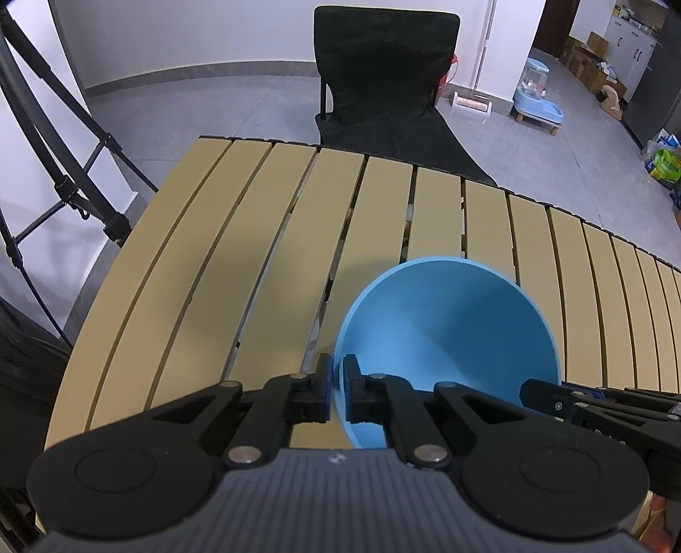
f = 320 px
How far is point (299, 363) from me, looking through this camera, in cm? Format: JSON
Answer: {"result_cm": 24.0}
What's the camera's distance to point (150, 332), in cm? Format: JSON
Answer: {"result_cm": 24.7}
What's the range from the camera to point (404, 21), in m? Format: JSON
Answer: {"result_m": 0.524}
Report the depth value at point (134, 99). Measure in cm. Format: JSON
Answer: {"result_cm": 143.7}
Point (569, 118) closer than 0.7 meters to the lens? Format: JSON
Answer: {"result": false}
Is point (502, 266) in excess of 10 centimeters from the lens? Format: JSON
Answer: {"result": true}
